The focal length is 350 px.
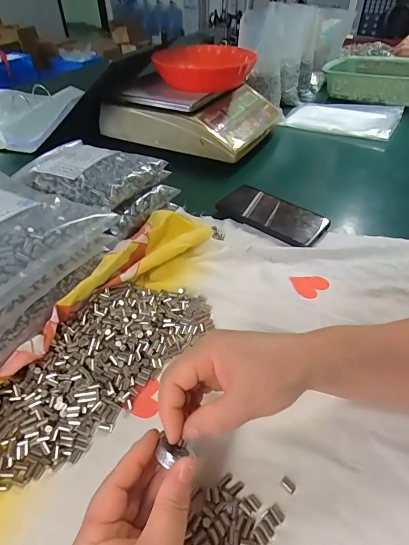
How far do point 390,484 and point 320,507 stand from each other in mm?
58

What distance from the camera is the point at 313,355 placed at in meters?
0.24

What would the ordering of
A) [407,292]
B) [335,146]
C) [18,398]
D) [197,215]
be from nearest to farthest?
[18,398] < [407,292] < [197,215] < [335,146]

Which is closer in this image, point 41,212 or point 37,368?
point 37,368

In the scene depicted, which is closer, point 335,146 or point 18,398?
point 18,398

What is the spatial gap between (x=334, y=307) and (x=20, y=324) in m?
0.33

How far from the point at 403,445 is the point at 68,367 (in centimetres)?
30.5

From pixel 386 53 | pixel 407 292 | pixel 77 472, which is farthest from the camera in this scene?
pixel 386 53

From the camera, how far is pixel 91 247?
0.40 m

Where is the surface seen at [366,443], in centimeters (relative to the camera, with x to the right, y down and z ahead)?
(13.4, 14.0, 28.8)

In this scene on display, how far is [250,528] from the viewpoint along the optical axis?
0.25m

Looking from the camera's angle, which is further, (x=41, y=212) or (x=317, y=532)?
(x=41, y=212)

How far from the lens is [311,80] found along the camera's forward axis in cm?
100.7

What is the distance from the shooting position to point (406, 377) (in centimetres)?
25.3

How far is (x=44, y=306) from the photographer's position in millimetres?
363

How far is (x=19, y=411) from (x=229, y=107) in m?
0.64

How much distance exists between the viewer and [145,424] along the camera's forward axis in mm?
307

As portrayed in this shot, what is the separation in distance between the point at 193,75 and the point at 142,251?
0.42m

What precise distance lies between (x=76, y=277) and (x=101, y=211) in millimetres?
85

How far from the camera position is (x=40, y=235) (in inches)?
13.58

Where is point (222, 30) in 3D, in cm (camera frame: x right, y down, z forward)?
(7.1, -96.4, 136.0)

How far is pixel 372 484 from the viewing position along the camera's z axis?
0.27m

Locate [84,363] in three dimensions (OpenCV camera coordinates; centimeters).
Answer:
(-11.7, 8.9, 34.7)
